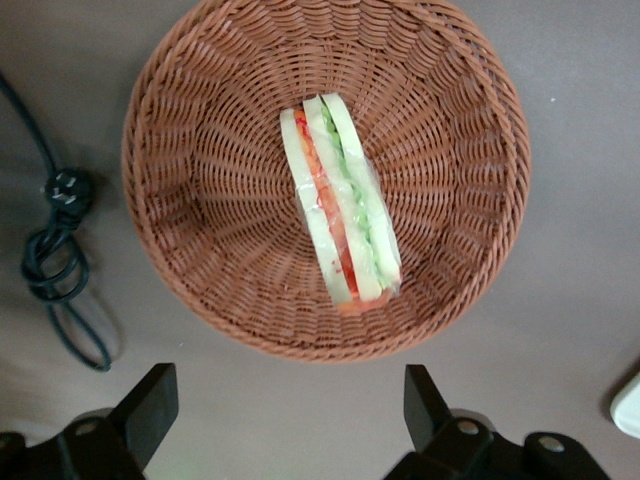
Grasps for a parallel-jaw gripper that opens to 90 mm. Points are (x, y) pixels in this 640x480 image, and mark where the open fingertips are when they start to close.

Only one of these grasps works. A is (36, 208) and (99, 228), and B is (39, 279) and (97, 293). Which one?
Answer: A

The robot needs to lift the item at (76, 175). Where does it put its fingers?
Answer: [[25, 220], [90, 240]]

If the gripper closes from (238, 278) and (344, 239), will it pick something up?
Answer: No

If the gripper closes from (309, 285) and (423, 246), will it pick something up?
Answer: Yes

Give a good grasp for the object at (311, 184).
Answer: [[291, 238], [406, 193]]

